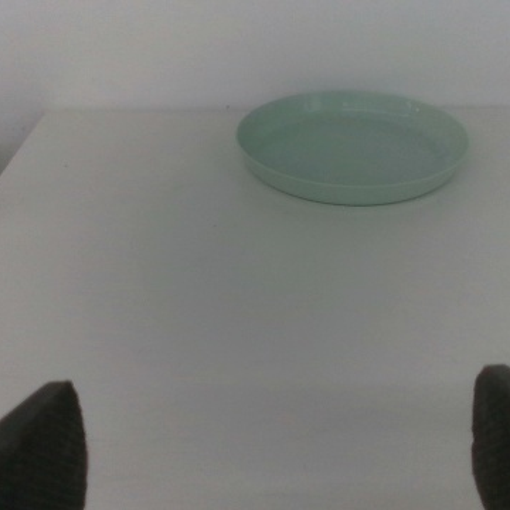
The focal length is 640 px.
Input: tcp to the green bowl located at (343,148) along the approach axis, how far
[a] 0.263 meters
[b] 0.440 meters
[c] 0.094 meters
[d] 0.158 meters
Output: [b]
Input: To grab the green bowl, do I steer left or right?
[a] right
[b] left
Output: [a]
